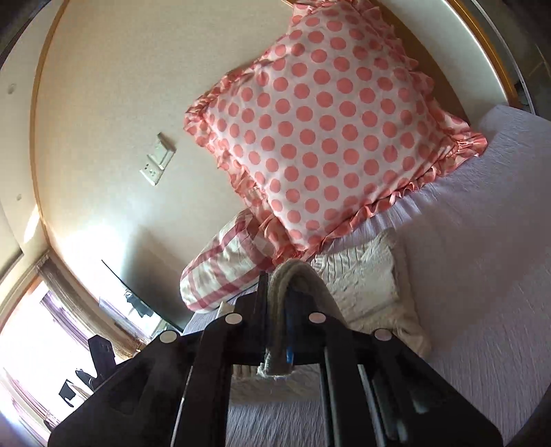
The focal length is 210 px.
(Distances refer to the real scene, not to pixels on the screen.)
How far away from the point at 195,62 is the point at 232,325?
570mm

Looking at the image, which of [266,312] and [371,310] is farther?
[371,310]

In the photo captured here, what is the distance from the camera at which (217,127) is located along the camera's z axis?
40.6 cm

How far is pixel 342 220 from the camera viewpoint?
1.361 ft

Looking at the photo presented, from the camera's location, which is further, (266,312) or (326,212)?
(326,212)

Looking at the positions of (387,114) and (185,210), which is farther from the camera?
(185,210)

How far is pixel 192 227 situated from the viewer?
706 millimetres

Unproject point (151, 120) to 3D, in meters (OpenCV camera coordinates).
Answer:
(-0.369, -0.310, 0.502)

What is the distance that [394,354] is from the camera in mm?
54

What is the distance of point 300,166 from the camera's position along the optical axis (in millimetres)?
371

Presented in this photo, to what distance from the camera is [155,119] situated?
0.497 m

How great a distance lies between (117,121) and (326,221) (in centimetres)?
74.0

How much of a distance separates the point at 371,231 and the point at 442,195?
0.145 m

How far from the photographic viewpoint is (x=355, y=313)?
24.8 cm

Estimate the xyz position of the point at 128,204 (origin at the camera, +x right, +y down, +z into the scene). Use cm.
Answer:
(-60.6, -8.2, 72.7)

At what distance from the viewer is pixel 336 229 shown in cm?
42.1

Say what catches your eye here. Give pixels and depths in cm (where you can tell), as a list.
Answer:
- polka-dot pillow (327, 138): 33.2 cm
- sweater (362, 275): 28.8 cm
- bedspread (482, 241)

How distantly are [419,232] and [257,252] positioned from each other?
1.107 feet
